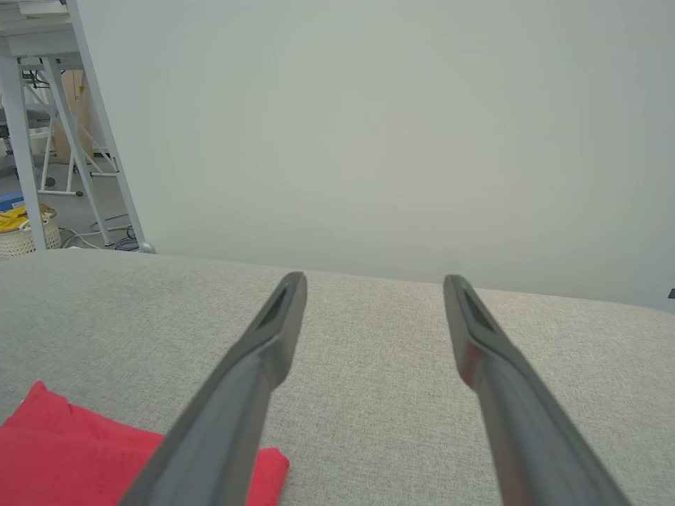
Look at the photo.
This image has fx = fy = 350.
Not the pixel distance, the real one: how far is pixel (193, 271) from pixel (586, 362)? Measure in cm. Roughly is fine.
49 centimetres
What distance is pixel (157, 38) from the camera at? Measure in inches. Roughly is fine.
25 inches
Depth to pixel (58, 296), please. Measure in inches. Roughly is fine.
18 inches
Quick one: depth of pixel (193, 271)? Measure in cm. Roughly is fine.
51 centimetres
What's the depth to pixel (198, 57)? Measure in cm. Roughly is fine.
64 centimetres
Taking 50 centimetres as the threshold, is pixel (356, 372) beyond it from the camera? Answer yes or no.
no
